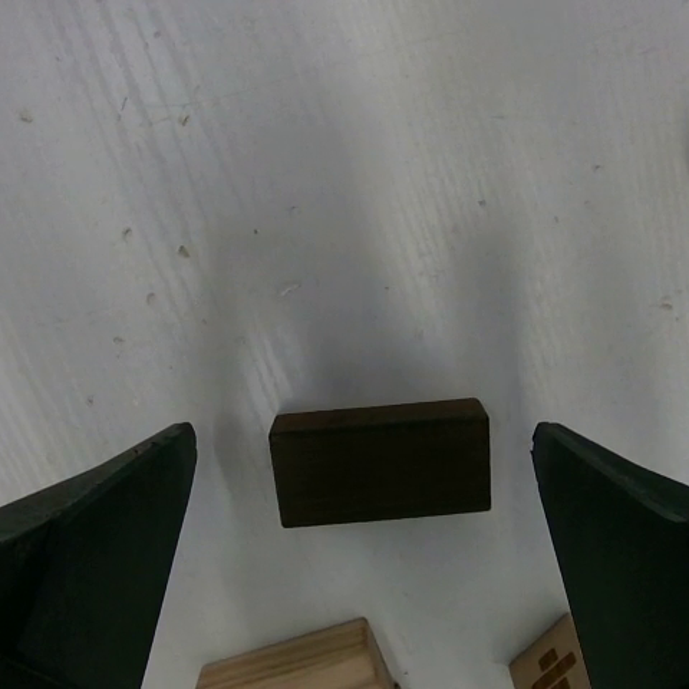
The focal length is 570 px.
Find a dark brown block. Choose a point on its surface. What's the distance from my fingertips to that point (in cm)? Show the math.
Where the fingertips would meet: at (367, 421), depth ~ 14.9 cm
Dark brown block: at (401, 460), depth ~ 15.2 cm
Ahead = object depth - fingertip depth = 15.2 - 14.9 = 0.3 cm
Right of the fingertips ~ 0.9 cm
Down from the fingertips ~ 1.1 cm
Total distance = sqrt(ahead**2 + right**2 + down**2) = sqrt(0.3**2 + 0.9**2 + 1.1**2) = 1.5 cm
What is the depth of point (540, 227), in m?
0.150
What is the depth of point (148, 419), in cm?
16.2
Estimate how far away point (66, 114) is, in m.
0.134
